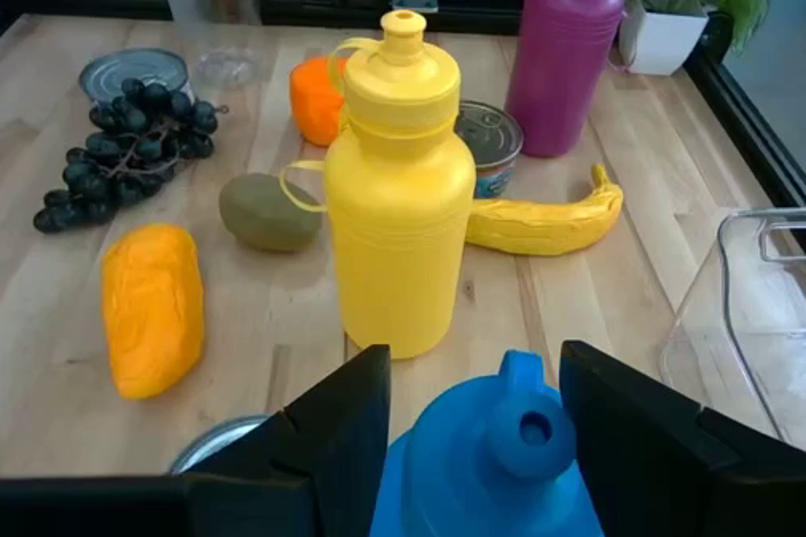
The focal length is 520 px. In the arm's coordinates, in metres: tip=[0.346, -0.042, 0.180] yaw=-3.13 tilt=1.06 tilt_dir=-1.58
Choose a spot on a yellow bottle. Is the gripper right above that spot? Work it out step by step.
Yellow bottle: pixel (399, 168)
Spot straight below the gripper: (480, 401)
Error right in the picture ≈ -0.026 m
Error up in the picture ≈ 0.125 m
Picture right, in the arm's axes = (cos(yaw), sin(yaw)) = (cos(-3.13), sin(-3.13)) = (-1.000, -0.012)
Picture up, in the arm's axes = (-sin(yaw), cos(yaw)) = (0.012, -1.000)
Move = error right × picture right + error up × picture up = -0.026 × (-1.000, -0.012) + 0.125 × (0.012, -1.000) = (0.028, -0.125) m
Target = tip + move = (0.346, -0.042) + (0.028, -0.125) = (0.374, -0.167) m
Distance to move = √(0.028² + (-0.125)²) = 0.128 m
Lined up (within 0.02 m)? 0.128 ≥ 0.02, so no
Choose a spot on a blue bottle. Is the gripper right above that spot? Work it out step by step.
Blue bottle: pixel (483, 504)
Spot straight below the gripper: (480, 401)
Error right in the picture ≈ 0.000 m
Error up in the picture ≈ -0.022 m
Picture right, in the arm's axes = (cos(yaw), sin(yaw)) = (cos(-3.13), sin(-3.13)) = (-1.000, -0.012)
Picture up, in the arm's axes = (-sin(yaw), cos(yaw)) = (0.012, -1.000)
Move = error right × picture right + error up × picture up = 0.000 × (-1.000, -0.012) + (-0.022) × (0.012, -1.000) = (0.000, 0.022) m
Target = tip + move = (0.346, -0.042) + (0.000, 0.022) = (0.346, -0.020) m
Distance to move = √(0.000² + 0.022²) = 0.022 m
Lined up (within 0.02 m)? 0.022 ≥ 0.02, so no
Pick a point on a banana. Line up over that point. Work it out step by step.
Banana: pixel (526, 228)
Spot straight below the gripper: (480, 401)
Error right in the picture ≈ 0.058 m
Error up in the picture ≈ 0.210 m
Picture right, in the arm's axes = (cos(yaw), sin(yaw)) = (cos(-3.13), sin(-3.13)) = (-1.000, -0.012)
Picture up, in the arm's axes = (-sin(yaw), cos(yaw)) = (0.012, -1.000)
Move = error right × picture right + error up × picture up = 0.058 × (-1.000, -0.012) + 0.210 × (0.012, -1.000) = (-0.055, -0.211) m
Target = tip + move = (0.346, -0.042) + (-0.055, -0.211) = (0.291, -0.253) m
Distance to move = √((-0.055)² + (-0.211)²) = 0.218 m
Lined up before the move (within 0.02 m)? 0.218 ≥ 0.02, so no
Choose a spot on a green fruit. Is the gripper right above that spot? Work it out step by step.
Green fruit: pixel (271, 225)
Spot straight below the gripper: (480, 401)
Error right in the picture ≈ -0.116 m
Error up in the picture ≈ 0.194 m
Picture right, in the arm's axes = (cos(yaw), sin(yaw)) = (cos(-3.13), sin(-3.13)) = (-1.000, -0.012)
Picture up, in the arm's axes = (-sin(yaw), cos(yaw)) = (0.012, -1.000)
Move = error right × picture right + error up × picture up = -0.116 × (-1.000, -0.012) + 0.194 × (0.012, -1.000) = (0.118, -0.193) m
Target = tip + move = (0.346, -0.042) + (0.118, -0.193) = (0.464, -0.235) m
Distance to move = √(0.118² + (-0.193)²) = 0.226 m
Lined up (within 0.02 m)? 0.226 ≥ 0.02, so no
